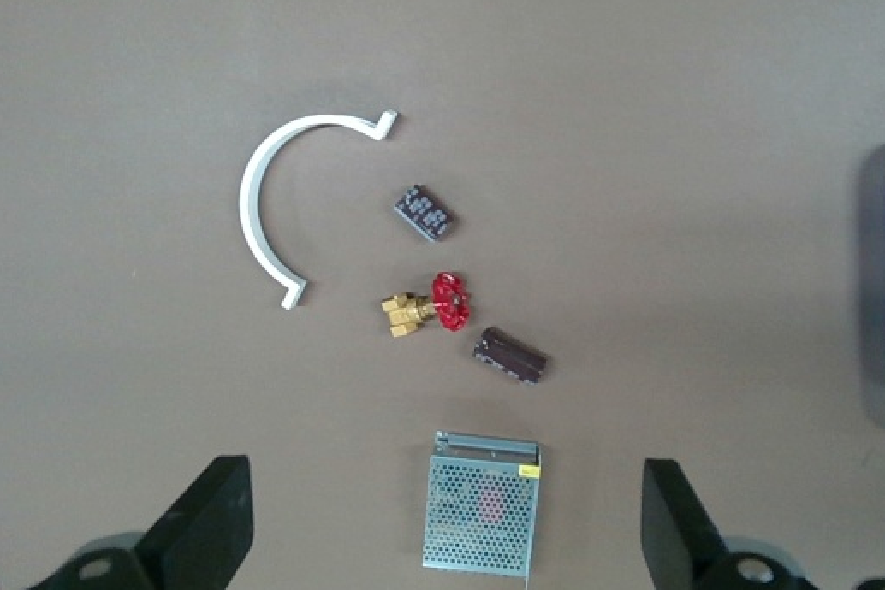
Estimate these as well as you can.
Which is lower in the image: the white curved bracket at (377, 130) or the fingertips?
the fingertips

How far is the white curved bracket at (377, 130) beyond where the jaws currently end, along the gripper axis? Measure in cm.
41.7

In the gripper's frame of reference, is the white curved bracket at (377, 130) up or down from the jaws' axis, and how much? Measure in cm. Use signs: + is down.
-12.4

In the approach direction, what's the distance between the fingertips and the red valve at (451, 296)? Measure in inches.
15.9

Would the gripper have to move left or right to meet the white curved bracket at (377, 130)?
left

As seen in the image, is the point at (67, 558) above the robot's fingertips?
no

